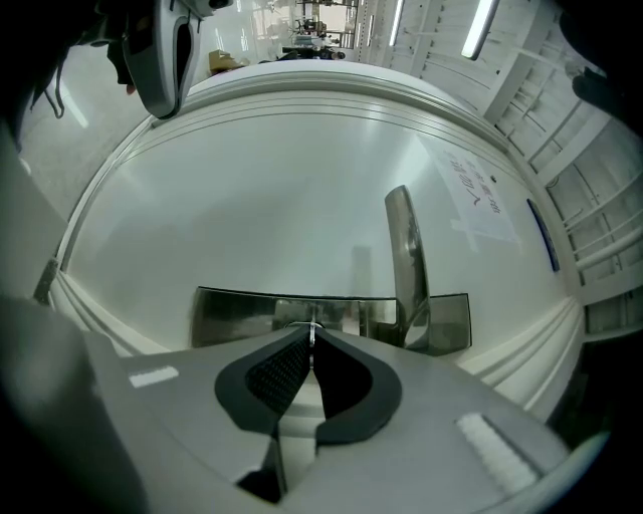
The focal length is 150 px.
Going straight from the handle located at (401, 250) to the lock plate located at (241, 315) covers fifteen centimetres.
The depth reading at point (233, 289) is fifteen centimetres.
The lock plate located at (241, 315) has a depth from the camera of thirteen centimetres.
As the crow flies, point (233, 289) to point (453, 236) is thirty centimetres.
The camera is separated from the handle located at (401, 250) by ten centimetres.
